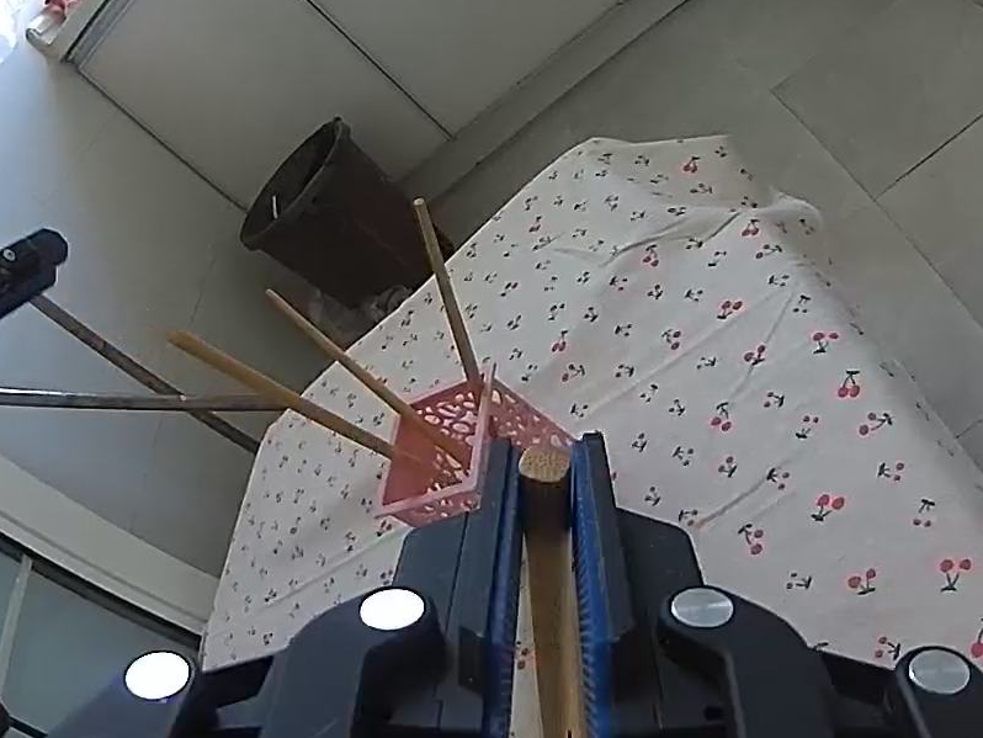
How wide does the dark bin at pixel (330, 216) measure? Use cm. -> 21.5 centimetres
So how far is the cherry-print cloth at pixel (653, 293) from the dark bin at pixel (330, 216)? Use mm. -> 741 millimetres
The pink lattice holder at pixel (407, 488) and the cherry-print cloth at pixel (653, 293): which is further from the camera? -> the cherry-print cloth
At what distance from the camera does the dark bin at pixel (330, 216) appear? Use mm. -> 1124 millimetres
